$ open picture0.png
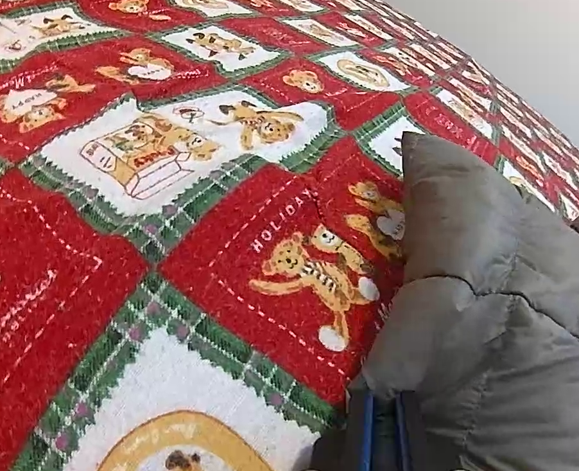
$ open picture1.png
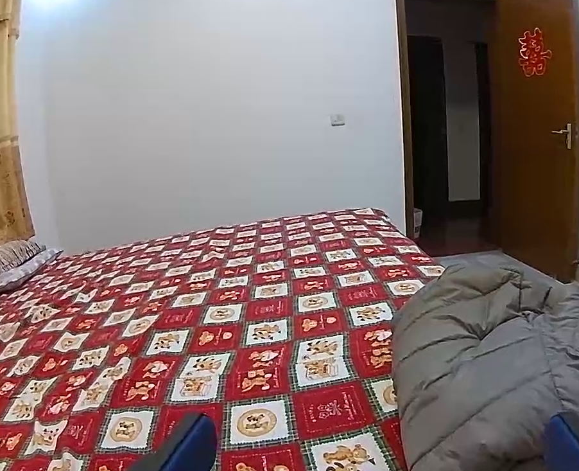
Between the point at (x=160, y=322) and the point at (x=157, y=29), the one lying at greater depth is the point at (x=157, y=29).
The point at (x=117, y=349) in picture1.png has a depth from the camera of 27 inches.
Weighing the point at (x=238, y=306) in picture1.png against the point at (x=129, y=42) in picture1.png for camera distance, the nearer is the point at (x=238, y=306) in picture1.png.
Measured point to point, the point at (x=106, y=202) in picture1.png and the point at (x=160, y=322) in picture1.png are 68 inches apart.
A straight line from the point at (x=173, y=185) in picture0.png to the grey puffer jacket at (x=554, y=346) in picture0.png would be 6 inches long.
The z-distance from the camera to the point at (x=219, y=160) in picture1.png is 89 inches.
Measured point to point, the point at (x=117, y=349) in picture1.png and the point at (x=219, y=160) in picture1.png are 67 inches apart.
